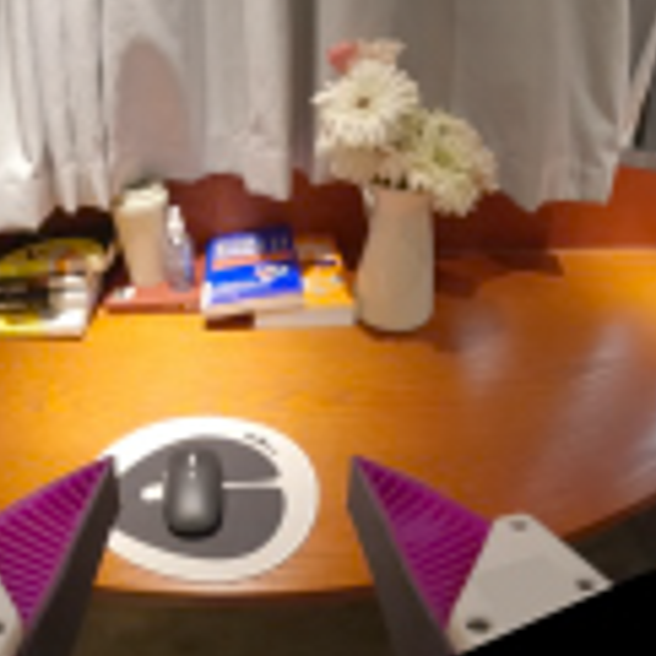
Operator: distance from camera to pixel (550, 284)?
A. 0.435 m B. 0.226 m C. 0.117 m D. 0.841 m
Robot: D
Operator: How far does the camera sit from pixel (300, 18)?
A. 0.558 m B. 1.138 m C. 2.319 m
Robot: A
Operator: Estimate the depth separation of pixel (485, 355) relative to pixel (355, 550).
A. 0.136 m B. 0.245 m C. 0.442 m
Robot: B
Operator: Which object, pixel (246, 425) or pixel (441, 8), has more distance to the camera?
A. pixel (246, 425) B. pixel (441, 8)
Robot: B
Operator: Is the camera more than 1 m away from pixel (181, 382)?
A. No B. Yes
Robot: A
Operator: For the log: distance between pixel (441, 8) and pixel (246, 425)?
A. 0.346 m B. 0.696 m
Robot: B
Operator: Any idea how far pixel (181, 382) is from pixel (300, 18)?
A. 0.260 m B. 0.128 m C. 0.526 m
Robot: C
